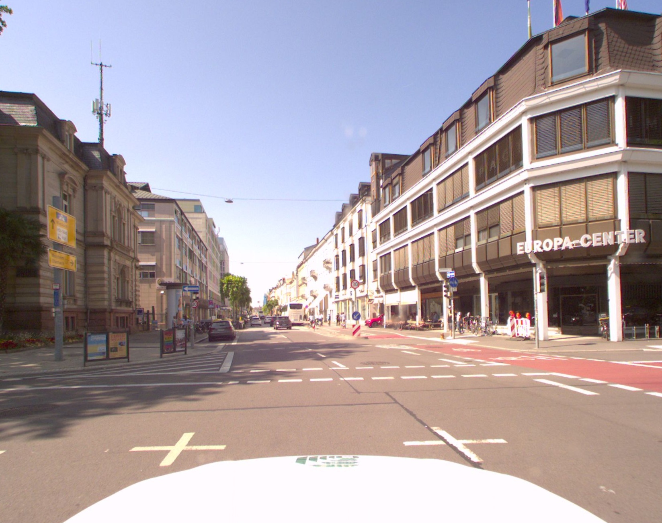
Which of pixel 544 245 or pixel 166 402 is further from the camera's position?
pixel 544 245

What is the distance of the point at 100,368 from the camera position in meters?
12.1

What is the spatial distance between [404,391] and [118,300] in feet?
93.8

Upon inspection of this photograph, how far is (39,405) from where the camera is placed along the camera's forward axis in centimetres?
626

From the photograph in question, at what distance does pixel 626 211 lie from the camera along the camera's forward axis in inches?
677

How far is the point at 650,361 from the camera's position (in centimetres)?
1090

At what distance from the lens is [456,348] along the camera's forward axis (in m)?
16.4

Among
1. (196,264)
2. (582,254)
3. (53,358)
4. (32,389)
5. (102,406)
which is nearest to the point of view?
(102,406)

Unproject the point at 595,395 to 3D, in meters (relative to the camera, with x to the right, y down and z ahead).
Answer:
(4.43, 2.23, 6.43)

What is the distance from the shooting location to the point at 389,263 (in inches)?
1501

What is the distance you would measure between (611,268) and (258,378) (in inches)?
659

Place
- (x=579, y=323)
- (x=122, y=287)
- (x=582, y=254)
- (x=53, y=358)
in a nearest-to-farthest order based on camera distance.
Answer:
1. (x=53, y=358)
2. (x=582, y=254)
3. (x=579, y=323)
4. (x=122, y=287)

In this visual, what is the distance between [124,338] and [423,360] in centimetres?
1032

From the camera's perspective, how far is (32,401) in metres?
6.59

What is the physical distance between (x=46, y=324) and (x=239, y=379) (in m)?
19.1

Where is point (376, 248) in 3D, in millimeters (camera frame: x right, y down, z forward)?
(4832, -1304, 42656)

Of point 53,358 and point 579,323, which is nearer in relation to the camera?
point 53,358

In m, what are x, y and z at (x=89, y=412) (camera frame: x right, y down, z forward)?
(-3.75, 2.31, 5.72)

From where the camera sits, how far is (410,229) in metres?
32.8

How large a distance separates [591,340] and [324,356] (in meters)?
12.8

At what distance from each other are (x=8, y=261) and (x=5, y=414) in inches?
801

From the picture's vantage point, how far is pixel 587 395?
6.47 m
